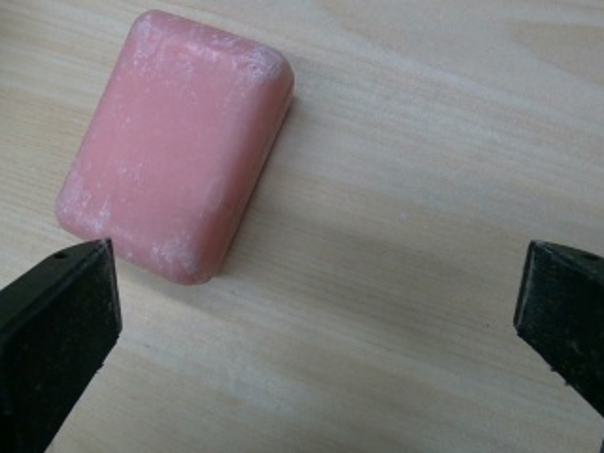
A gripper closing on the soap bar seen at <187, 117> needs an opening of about 53 millimetres.
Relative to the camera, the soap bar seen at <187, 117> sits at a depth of 120 millimetres.
